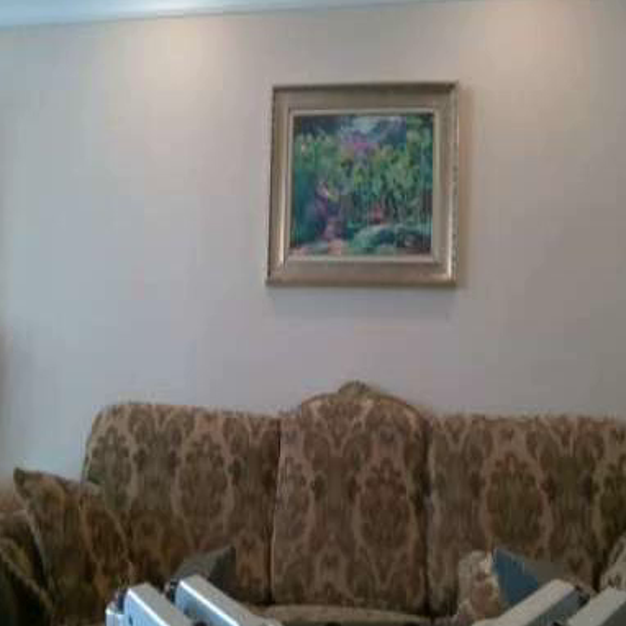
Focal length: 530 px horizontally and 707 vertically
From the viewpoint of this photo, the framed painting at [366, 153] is 7.5 ft away.
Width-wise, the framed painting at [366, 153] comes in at 2.6 ft.
